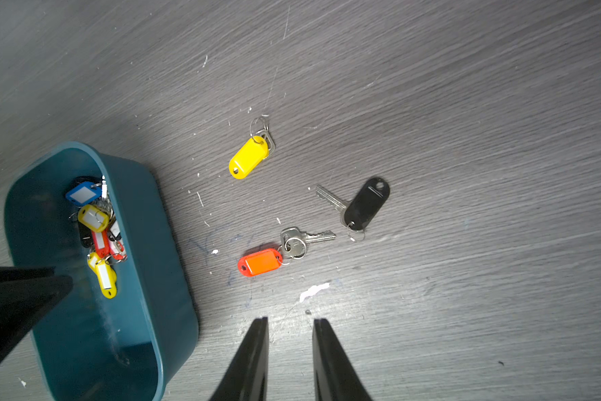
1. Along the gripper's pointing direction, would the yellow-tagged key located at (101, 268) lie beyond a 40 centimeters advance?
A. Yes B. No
B. No
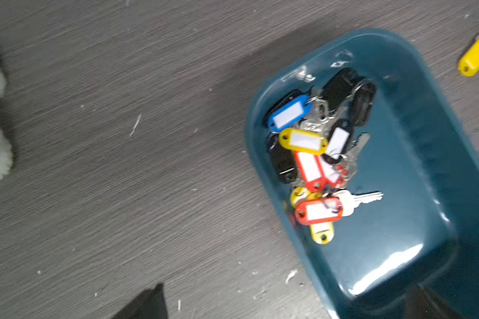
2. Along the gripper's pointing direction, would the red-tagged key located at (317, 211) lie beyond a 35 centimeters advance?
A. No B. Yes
A. No
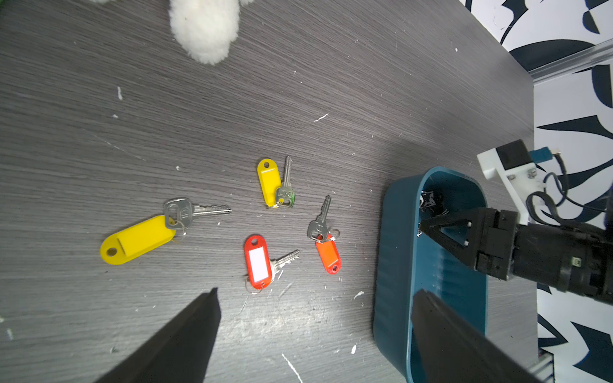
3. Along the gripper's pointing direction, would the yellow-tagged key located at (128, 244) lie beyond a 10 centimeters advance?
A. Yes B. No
B. No
